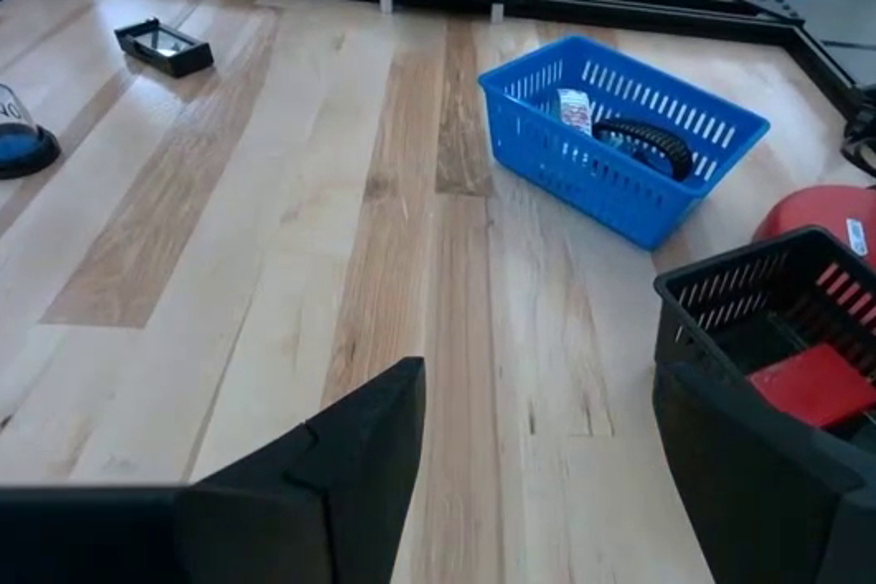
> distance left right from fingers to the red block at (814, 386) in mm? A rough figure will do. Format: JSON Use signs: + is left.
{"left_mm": -139}
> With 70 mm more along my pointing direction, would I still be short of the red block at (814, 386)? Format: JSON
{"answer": true}
